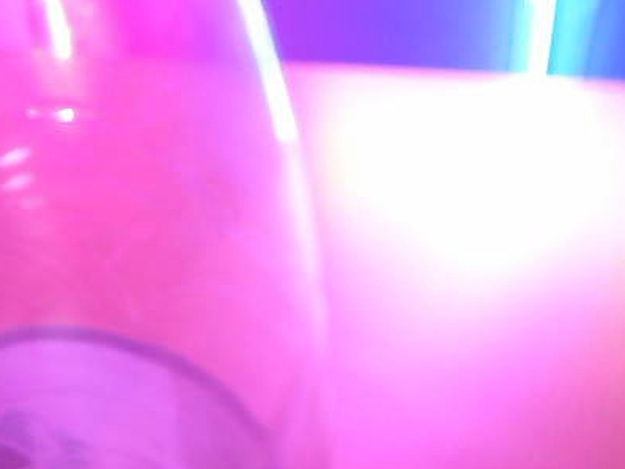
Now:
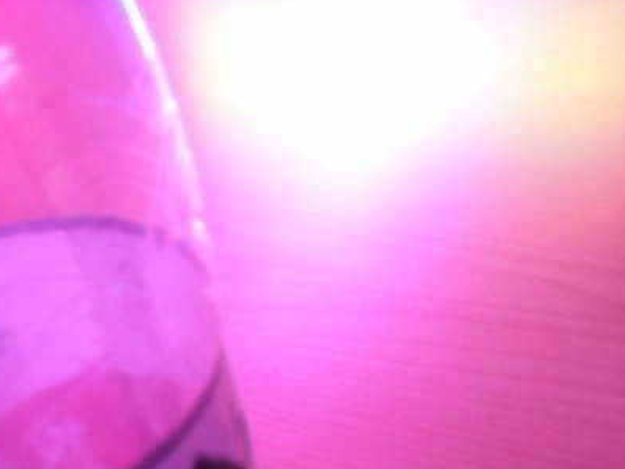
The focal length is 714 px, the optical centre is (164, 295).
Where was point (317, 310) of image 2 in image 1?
[382, 441]
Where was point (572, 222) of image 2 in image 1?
out of view
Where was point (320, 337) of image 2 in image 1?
out of view
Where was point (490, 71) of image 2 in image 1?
out of view
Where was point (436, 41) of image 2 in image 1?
[571, 166]
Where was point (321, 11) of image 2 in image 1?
[451, 118]
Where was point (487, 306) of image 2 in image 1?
out of view
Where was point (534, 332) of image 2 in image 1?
out of view
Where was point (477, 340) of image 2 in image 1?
out of view
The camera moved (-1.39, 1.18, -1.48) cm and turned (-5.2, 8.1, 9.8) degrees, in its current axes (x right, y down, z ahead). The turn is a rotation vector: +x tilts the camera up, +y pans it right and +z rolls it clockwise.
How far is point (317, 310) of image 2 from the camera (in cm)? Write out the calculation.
Same point in image 1: (382, 441)
Lens distortion: small
Corrected for the turn = (382, 441) rotated by (5.2, -8.1, -9.8) degrees = (289, 342)
Shift in y = 342 - 310 = 32 px
Pixels from centre = 342 - 295 = 47 px
Depth = (focal length * move down - pixels from centre * move ahead) / shift = (714 * 1.18 - 47 * (-1.48)) / 32 = (842.52 - (-69.56)) / 32 = 912.08 / 32 = 28.5 cm
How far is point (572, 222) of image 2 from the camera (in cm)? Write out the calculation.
Same point in image 1: out of view, so can't triangulate
Depth ≈ 29.4 cm
